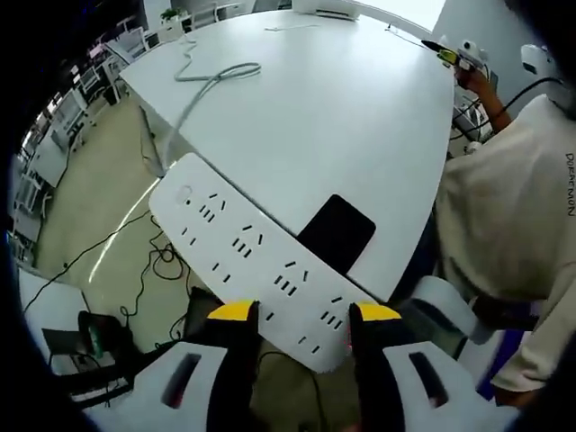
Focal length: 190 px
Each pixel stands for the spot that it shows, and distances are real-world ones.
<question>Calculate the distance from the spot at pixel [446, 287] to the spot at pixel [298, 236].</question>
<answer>11.0 in</answer>
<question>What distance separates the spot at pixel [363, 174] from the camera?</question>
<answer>7.1 in</answer>
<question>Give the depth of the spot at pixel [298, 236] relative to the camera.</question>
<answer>5.9 in</answer>
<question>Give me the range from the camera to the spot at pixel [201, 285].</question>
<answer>31.5 in</answer>
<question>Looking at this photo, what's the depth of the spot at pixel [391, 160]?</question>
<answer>7.6 in</answer>
